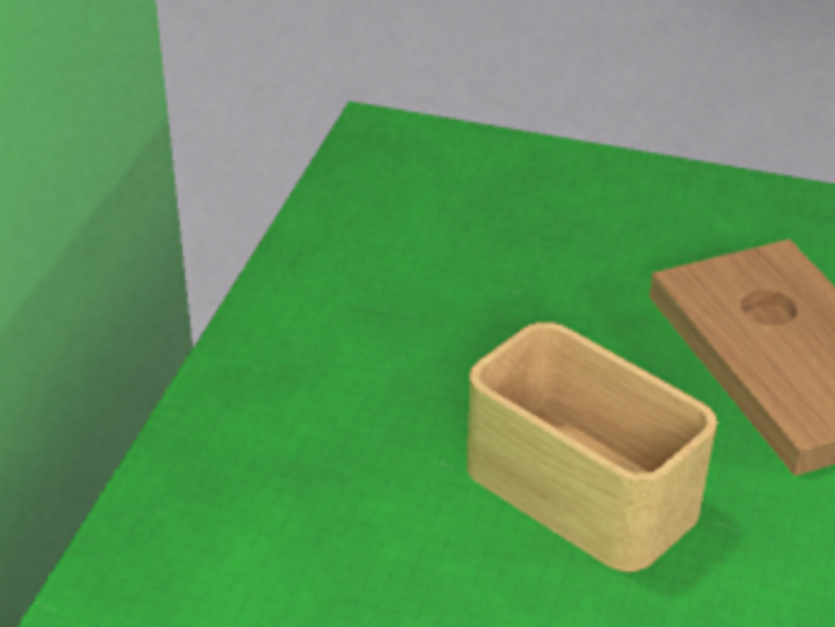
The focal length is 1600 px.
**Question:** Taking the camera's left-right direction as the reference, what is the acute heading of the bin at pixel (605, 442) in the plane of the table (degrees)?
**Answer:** 42°.

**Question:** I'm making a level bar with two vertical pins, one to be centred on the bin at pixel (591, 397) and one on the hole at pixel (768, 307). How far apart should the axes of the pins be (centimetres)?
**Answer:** 18.7 cm.

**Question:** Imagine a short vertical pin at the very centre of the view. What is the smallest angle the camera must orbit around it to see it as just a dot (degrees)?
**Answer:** 51°.

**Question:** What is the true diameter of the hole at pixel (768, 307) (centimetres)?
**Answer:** 3.5 cm.

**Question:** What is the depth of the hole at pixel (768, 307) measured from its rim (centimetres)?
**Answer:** 1.0 cm.

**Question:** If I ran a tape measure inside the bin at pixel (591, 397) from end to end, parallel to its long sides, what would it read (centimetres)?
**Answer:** 11.7 cm.

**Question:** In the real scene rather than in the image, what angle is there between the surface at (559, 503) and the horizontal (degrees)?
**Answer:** 90°.

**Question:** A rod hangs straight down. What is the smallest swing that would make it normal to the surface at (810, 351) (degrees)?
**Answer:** 0°.

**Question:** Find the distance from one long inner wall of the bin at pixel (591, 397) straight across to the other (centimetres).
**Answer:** 6.4 cm.

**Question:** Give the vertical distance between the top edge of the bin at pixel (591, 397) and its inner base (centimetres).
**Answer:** 6.4 cm.

